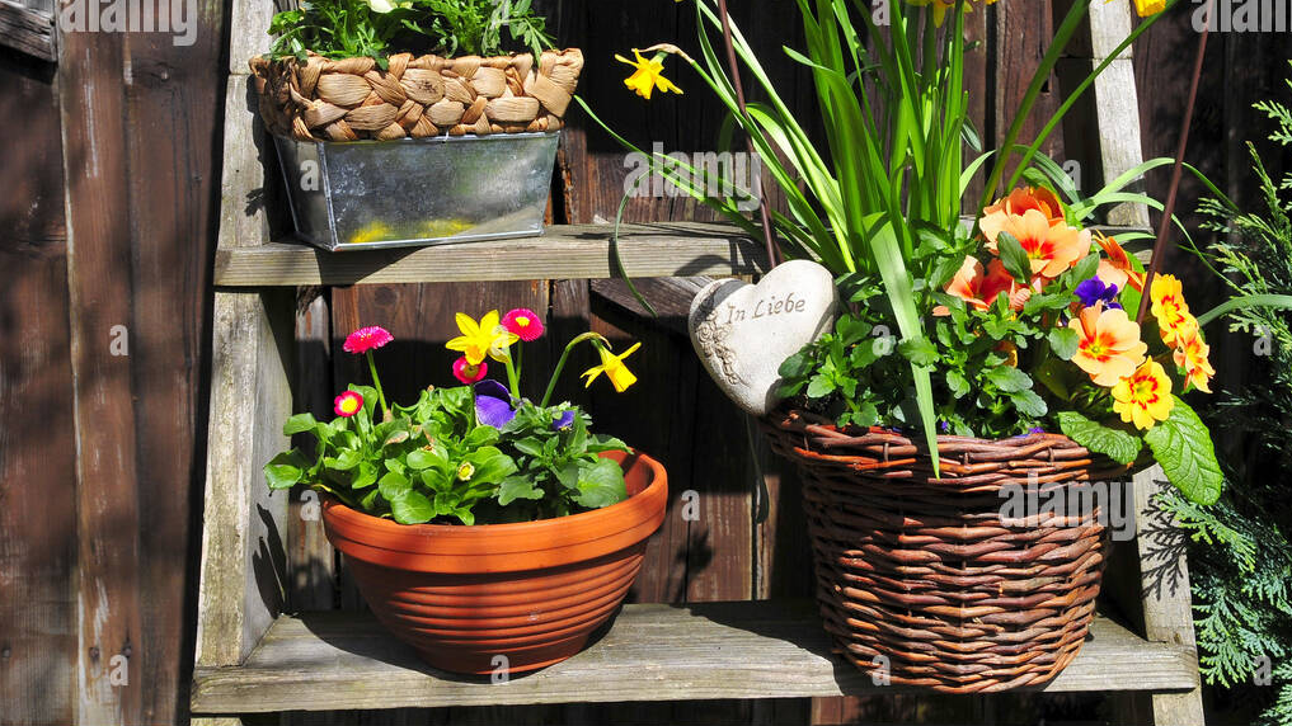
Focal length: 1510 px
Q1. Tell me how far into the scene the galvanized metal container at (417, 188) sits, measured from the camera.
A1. Estimated at 118.6cm.

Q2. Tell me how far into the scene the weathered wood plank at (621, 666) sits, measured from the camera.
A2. Estimated at 119.3cm.

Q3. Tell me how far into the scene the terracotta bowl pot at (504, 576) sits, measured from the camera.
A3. Estimated at 112.4cm.

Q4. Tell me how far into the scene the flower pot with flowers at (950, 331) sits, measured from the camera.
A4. Estimated at 108.2cm.

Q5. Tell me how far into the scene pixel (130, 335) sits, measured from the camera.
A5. Estimated at 150.5cm.

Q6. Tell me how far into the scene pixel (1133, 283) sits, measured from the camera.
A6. Estimated at 111.6cm.

